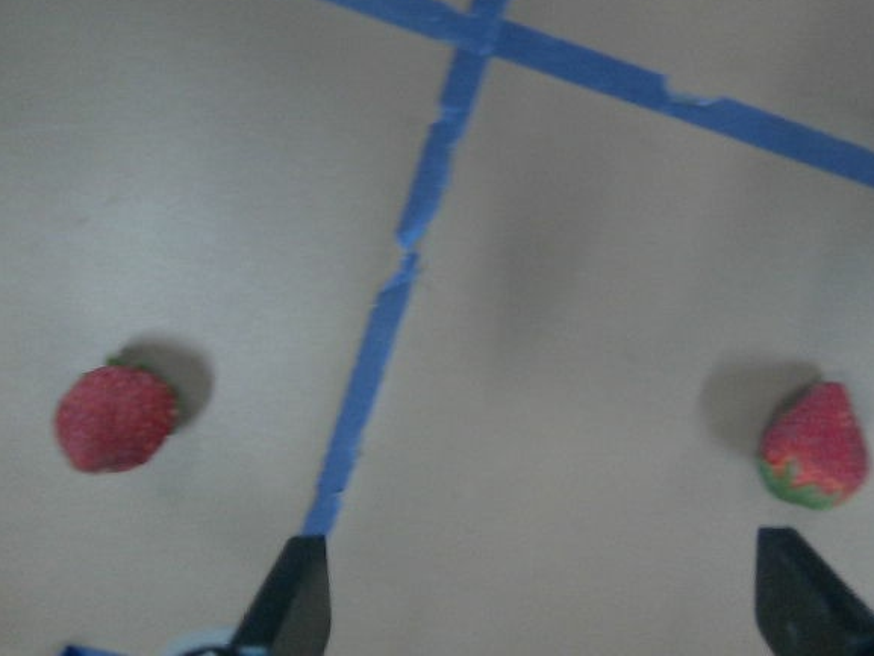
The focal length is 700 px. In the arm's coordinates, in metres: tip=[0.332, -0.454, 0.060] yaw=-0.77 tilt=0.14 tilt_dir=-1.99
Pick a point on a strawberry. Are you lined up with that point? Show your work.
Strawberry: pixel (812, 458)
Spot straight below the gripper: (513, 427)
Offset right in the picture ~ 0.086 m
Offset up in the picture ~ -0.004 m
Picture right, in the arm's axes = (cos(yaw), sin(yaw)) = (cos(-0.77), sin(-0.77)) = (0.718, -0.696)
Picture up, in the arm's axes = (-sin(yaw), cos(yaw)) = (0.696, 0.718)
Move = offset right * picture right + offset up * picture up = 0.086 * (0.718, -0.696) + (-0.004) * (0.696, 0.718) = (0.059, -0.063) m
Target = tip + move = (0.332, -0.454) + (0.059, -0.063) = (0.391, -0.517) m
Length of the move = sqrt(0.059**2 + (-0.063)**2) = 0.086 m
Lined up (within 0.02 m)? 0.086 >= 0.02, so no
